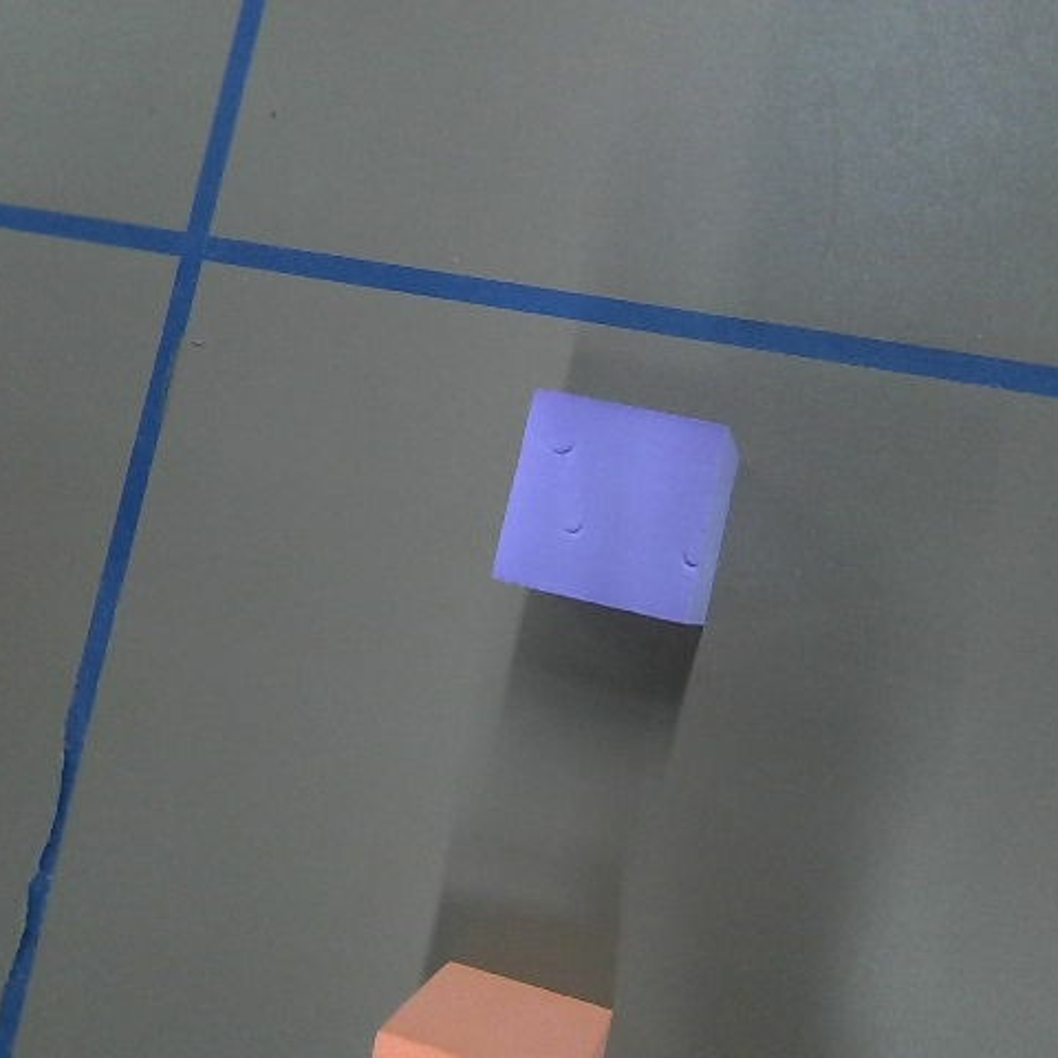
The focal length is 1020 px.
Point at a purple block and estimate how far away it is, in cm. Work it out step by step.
Pixel: (618, 505)
Edges: (597, 602), (639, 408)
Apparent size = √((639 - 597)² + (602 - 408)²) = 198 px
Physical size ≈ 5.9 cm
Depth = focal length · physical size / apparent size = 1020 · 5.9 / 198 = 30.4 cm
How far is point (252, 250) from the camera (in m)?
0.40
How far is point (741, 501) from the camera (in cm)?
35.6
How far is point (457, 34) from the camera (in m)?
0.39
